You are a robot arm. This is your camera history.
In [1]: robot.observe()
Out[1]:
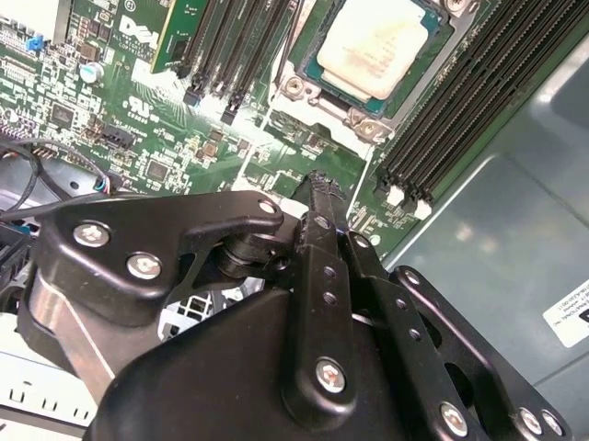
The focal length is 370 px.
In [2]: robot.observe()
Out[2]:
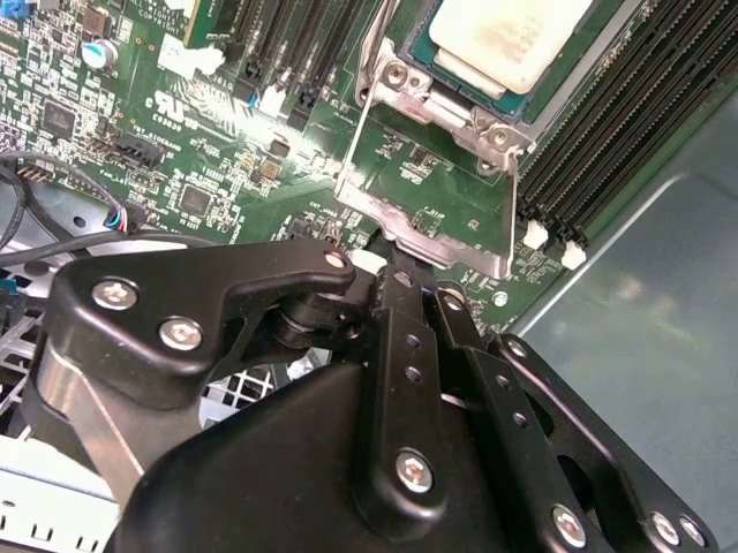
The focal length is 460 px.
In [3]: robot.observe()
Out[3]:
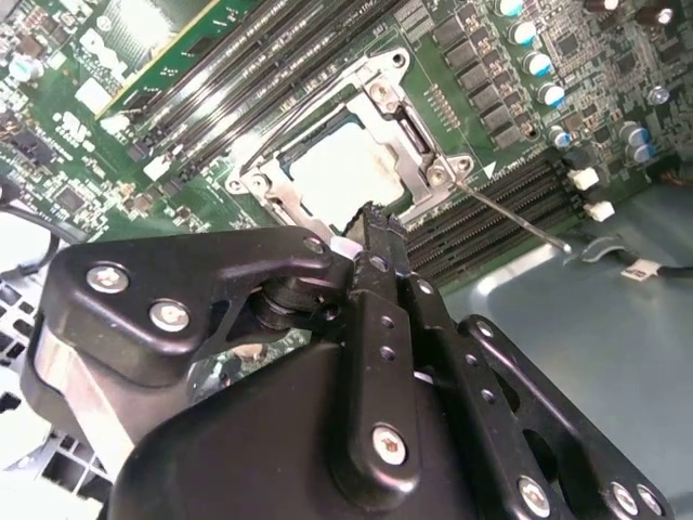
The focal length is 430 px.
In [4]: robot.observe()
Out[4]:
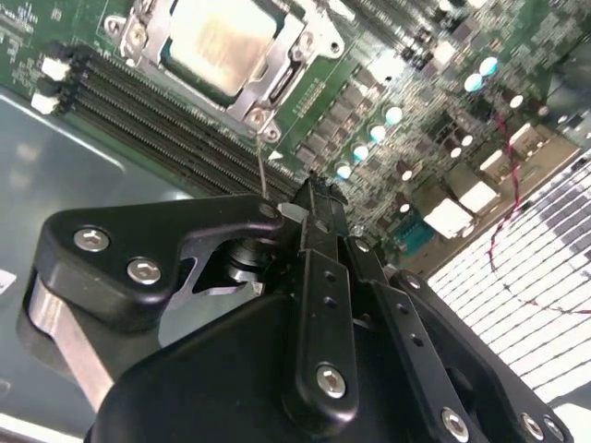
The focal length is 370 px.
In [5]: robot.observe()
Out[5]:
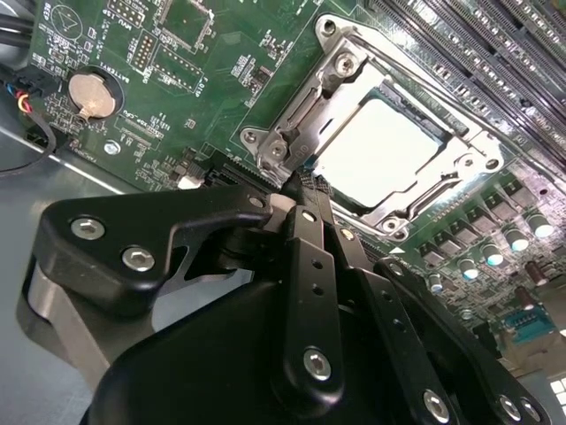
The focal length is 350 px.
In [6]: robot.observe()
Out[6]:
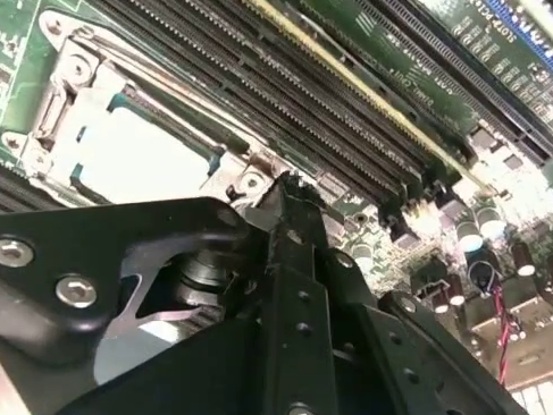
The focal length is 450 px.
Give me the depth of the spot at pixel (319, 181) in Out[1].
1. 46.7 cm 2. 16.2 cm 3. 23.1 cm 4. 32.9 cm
2.
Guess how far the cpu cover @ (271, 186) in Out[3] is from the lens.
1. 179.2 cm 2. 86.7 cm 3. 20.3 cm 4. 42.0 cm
3.
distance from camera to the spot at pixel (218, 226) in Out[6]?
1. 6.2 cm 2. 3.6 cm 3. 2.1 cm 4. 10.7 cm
4.
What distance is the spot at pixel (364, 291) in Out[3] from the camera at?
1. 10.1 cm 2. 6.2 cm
1.
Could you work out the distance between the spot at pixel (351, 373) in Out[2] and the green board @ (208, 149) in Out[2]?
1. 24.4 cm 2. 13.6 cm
2.
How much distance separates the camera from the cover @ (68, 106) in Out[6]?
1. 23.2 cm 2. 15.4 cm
2.
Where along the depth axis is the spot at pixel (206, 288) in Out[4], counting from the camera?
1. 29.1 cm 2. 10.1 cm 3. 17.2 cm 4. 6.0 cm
2.
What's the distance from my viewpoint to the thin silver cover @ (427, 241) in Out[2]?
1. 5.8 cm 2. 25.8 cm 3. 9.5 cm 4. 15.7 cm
4.
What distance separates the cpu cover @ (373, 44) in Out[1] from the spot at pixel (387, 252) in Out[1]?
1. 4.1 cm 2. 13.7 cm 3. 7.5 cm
2.
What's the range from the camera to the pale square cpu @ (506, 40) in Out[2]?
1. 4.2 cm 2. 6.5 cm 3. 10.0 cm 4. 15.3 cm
4.
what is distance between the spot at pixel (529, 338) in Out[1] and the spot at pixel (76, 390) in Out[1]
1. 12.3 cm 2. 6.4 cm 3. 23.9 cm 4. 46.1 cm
3.
